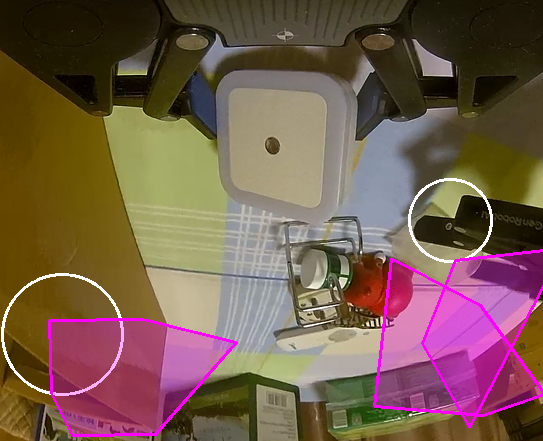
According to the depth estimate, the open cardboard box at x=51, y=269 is 112 mm from the camera.
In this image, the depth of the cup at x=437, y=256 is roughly 212 mm.
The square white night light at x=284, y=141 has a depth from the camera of 126 mm.
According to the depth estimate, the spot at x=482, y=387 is 894 mm from the camera.
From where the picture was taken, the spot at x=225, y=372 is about 463 mm away.
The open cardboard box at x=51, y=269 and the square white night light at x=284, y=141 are 114 mm apart.
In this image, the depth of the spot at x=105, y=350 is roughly 164 mm.
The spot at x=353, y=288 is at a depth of 242 mm.
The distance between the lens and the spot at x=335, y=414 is 448 mm.
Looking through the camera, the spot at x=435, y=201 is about 214 mm away.
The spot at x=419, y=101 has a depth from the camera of 76 mm.
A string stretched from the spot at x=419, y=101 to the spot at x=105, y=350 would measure 201 mm.
